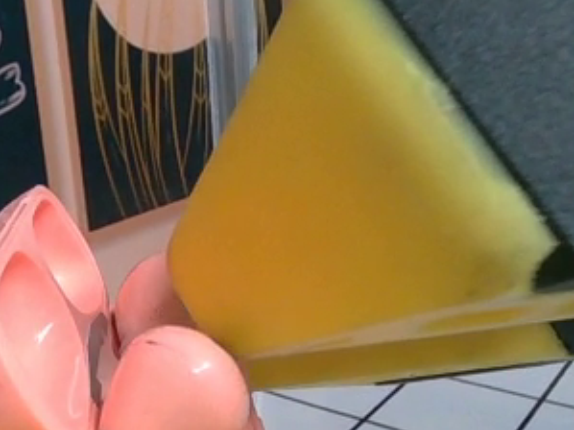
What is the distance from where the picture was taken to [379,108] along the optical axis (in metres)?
0.066

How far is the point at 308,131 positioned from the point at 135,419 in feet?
0.106

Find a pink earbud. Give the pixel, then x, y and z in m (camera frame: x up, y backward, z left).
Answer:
(167, 400), at (-0.018, -0.073, 0.012)

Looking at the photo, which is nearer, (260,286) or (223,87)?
(260,286)

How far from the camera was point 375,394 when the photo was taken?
2.097ft

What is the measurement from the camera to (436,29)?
0.064 m

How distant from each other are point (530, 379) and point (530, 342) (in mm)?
551

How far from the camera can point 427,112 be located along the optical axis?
64 mm

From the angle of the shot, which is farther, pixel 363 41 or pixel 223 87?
pixel 223 87

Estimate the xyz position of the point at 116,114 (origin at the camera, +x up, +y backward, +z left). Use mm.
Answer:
(102, -756, 173)

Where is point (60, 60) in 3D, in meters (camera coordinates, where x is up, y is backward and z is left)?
(0.144, -0.688, 0.210)

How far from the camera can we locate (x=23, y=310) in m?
0.081

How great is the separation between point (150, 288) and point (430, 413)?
1.765ft

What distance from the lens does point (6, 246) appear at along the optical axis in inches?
3.23

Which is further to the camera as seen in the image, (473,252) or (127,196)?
(127,196)

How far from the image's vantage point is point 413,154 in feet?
0.212

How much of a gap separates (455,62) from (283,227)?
2.2 cm

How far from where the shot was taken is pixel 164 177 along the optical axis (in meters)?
0.826
